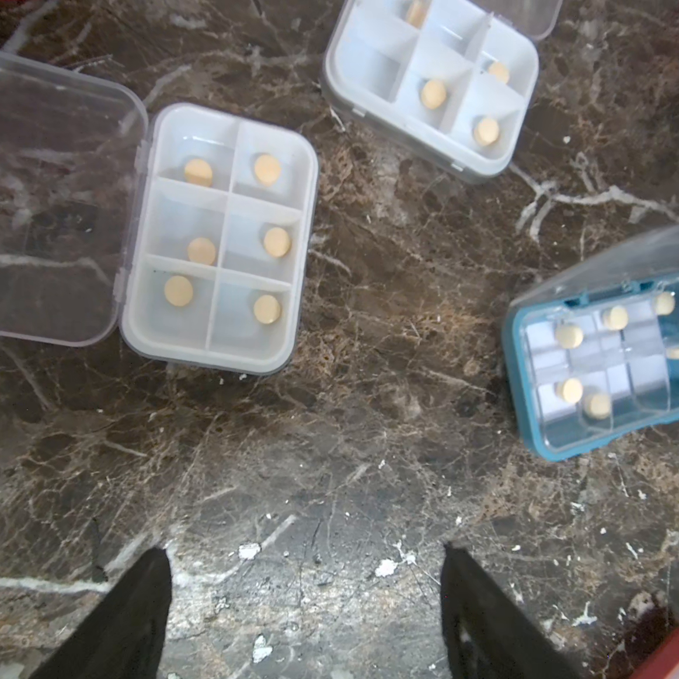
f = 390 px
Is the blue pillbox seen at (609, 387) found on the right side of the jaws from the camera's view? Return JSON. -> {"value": true}
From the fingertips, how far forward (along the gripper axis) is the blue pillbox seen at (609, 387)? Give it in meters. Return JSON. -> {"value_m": 0.10}
